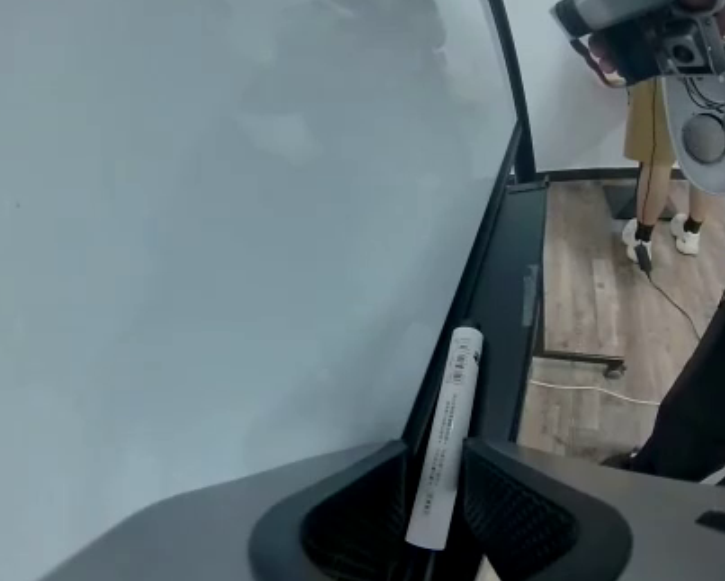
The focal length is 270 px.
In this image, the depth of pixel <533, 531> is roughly 5 centimeters.
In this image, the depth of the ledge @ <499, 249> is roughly 18 centimeters.
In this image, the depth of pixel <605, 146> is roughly 110 centimeters.
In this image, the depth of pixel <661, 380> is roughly 52 centimeters.
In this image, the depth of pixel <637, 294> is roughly 74 centimeters.
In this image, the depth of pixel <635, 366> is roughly 61 centimeters.
